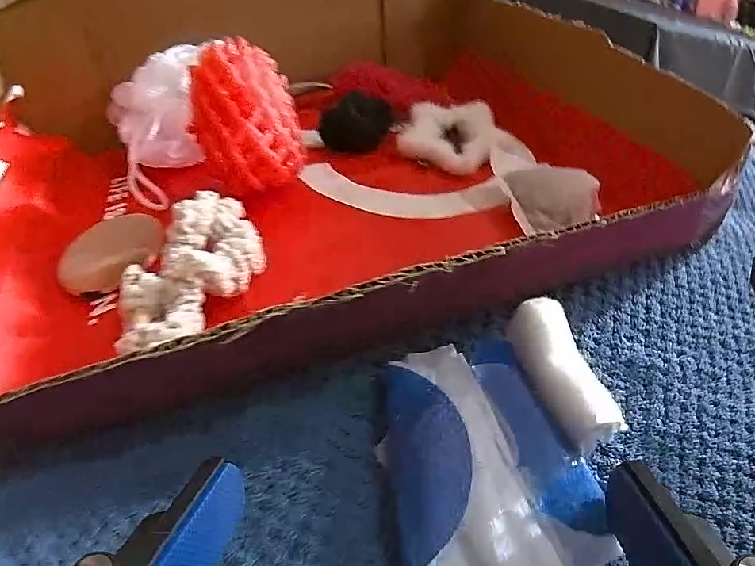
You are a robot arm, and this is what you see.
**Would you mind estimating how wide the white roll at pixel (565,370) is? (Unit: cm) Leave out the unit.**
1.7

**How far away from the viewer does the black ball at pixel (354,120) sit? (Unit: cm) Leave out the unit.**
24.8

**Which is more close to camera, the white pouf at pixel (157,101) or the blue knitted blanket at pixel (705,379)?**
blue knitted blanket

